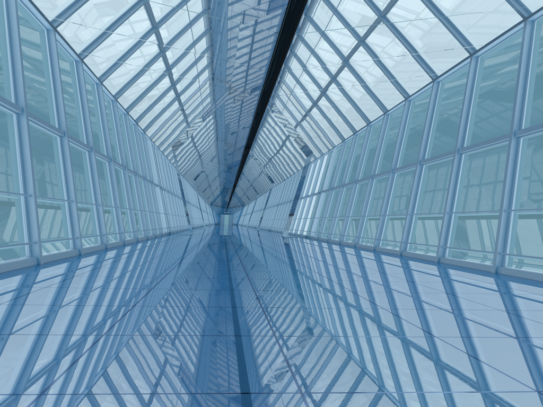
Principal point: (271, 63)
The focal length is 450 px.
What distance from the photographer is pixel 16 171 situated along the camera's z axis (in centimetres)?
2688

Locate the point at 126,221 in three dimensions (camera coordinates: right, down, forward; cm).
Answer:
(-759, 828, 2350)

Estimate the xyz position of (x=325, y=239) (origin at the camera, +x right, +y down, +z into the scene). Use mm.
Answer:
(2254, 7382, 18806)

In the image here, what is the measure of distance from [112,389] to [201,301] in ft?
6.99

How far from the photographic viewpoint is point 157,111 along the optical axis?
50.9 feet

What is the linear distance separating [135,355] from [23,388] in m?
0.59

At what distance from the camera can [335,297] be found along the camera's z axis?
13.9 ft

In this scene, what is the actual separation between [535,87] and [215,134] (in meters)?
36.0

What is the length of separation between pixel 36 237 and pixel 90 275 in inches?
68.4

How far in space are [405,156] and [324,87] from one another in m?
23.7

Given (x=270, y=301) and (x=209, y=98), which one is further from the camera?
(x=209, y=98)

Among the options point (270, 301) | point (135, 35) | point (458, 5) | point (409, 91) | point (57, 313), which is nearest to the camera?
point (57, 313)

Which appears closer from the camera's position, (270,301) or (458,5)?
(270,301)

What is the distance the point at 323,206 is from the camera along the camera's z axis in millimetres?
35954

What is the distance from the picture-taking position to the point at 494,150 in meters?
36.5

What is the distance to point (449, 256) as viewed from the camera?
29.9 m

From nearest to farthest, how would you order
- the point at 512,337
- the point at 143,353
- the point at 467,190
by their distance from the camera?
1. the point at 143,353
2. the point at 512,337
3. the point at 467,190

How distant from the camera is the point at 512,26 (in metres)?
8.90

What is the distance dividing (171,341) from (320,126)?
556 inches

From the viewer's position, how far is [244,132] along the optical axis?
15.7 m

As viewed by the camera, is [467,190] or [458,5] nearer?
[458,5]

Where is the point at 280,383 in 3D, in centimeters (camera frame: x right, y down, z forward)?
(4, 136, 191)

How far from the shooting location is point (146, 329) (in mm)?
2775
